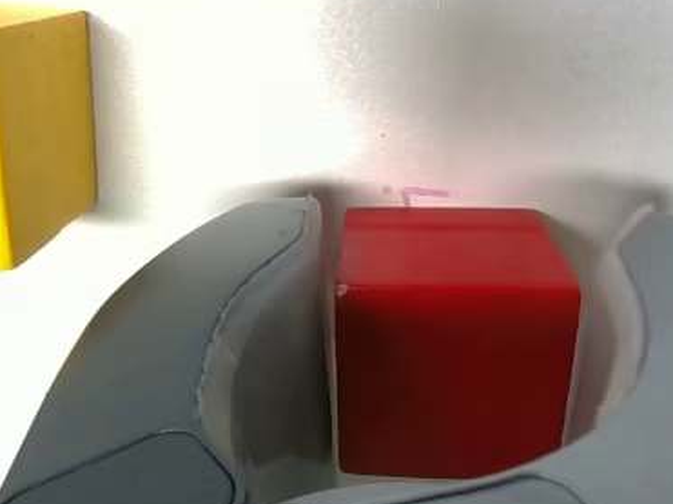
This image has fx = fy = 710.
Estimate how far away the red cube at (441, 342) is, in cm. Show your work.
Actual span ≈ 3.9 cm
Edge pixels: (334, 342), (575, 342)
Apparent span = 575 - 334 = 241 px
Distance = focal length * actual span / apparent span = 710 * 3.9 / 241 = 11.5 cm
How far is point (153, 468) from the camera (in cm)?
7.2
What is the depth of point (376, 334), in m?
0.117
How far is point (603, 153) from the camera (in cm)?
14.3
